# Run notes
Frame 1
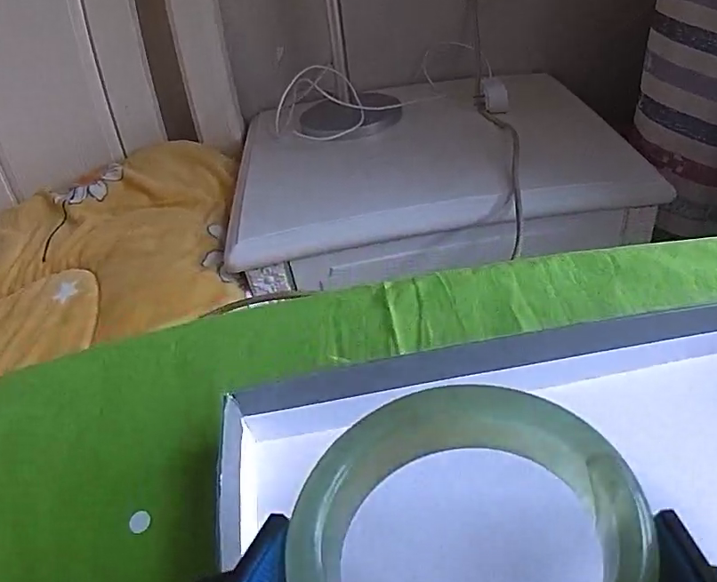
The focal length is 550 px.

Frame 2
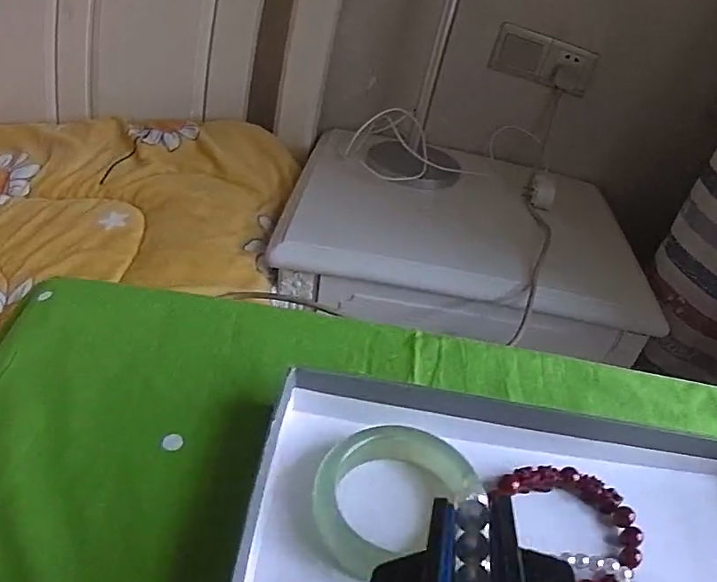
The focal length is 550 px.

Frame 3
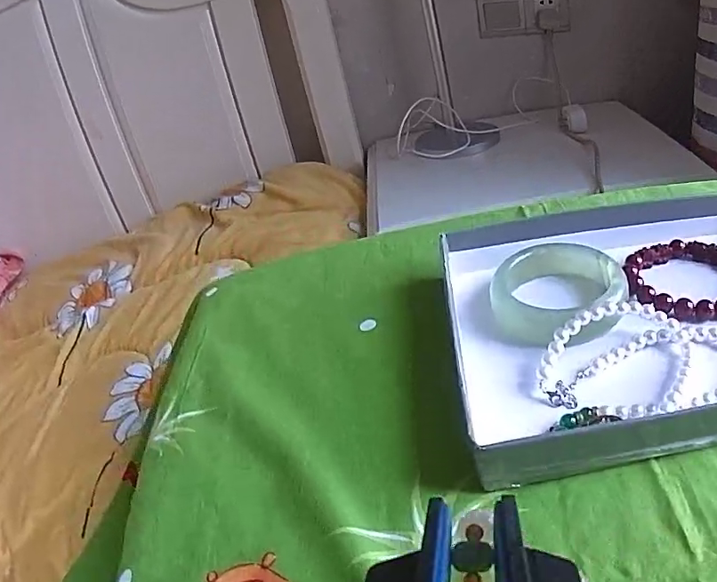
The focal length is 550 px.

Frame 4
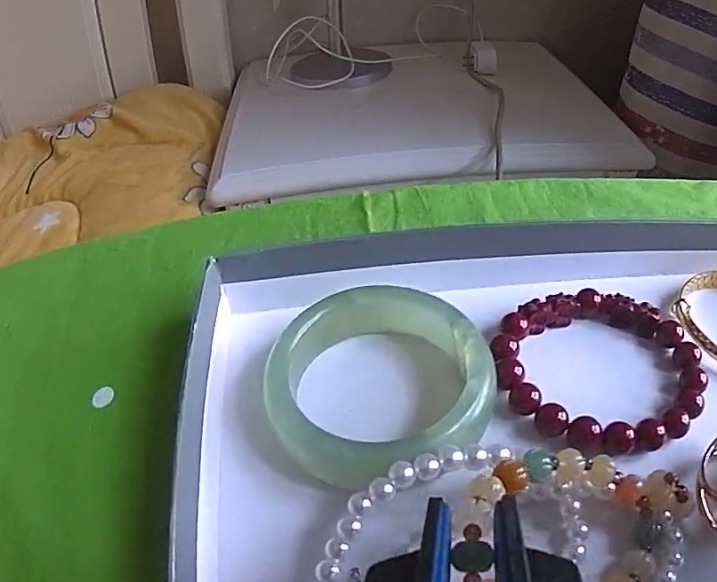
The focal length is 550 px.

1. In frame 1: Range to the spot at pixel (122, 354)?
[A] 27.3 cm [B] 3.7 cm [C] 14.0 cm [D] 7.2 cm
[A] 27.3 cm
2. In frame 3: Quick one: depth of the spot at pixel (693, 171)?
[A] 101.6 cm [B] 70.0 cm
[B] 70.0 cm
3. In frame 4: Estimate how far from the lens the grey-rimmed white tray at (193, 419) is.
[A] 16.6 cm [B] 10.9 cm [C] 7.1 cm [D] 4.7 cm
[A] 16.6 cm
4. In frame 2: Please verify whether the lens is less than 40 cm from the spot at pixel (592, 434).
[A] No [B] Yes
[B] Yes
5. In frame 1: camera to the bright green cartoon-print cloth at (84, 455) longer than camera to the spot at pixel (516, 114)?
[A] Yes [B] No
[B] No
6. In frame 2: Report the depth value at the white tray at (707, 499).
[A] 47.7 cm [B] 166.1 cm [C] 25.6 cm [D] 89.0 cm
[C] 25.6 cm
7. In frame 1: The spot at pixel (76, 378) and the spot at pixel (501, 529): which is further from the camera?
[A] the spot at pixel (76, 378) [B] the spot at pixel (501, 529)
[A] the spot at pixel (76, 378)
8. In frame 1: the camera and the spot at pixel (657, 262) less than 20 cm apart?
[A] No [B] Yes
[A] No
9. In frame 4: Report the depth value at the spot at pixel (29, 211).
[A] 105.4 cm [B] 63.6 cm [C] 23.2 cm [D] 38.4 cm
[B] 63.6 cm
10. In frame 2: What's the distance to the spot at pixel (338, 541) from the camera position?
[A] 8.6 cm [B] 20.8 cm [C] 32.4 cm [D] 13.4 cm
[B] 20.8 cm
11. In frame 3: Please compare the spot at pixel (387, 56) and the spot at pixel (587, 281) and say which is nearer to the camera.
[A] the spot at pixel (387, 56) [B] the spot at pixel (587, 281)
[B] the spot at pixel (587, 281)
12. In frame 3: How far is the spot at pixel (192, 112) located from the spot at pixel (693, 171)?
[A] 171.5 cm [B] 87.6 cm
[B] 87.6 cm
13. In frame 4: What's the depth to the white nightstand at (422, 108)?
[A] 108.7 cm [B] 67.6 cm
[B] 67.6 cm
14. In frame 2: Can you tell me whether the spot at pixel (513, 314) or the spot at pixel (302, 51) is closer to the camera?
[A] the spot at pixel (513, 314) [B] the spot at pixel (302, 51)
[A] the spot at pixel (513, 314)
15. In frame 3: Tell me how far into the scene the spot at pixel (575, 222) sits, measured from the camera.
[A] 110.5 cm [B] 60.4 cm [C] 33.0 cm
[C] 33.0 cm
